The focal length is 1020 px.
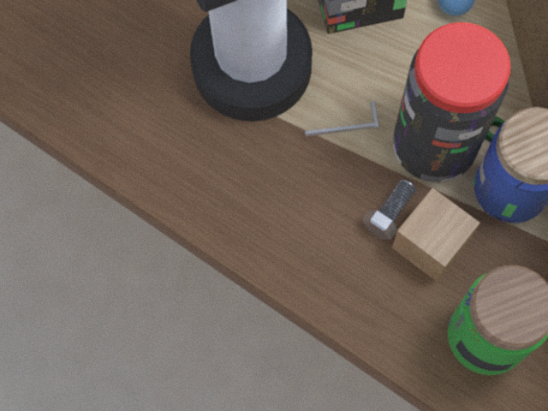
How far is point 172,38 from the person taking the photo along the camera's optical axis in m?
0.893

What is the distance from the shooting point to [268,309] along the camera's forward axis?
149.1cm

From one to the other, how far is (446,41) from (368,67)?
0.546 feet

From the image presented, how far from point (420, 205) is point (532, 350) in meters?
0.145

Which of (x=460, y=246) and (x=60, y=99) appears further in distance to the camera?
(x=60, y=99)

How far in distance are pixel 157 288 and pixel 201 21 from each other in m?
0.708

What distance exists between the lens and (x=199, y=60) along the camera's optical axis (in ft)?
2.775

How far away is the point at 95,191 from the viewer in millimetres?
1554

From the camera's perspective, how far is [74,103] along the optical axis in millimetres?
874

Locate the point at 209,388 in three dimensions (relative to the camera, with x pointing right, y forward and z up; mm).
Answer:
(-92, 1455, -260)

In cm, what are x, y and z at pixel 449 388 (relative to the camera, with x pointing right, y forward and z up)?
(13.5, 79.1, -14.1)

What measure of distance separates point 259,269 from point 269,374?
66.4cm

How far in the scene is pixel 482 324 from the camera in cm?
69.9

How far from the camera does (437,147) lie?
0.771 m

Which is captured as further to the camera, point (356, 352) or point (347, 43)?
point (347, 43)

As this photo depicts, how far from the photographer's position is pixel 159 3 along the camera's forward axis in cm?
90.4
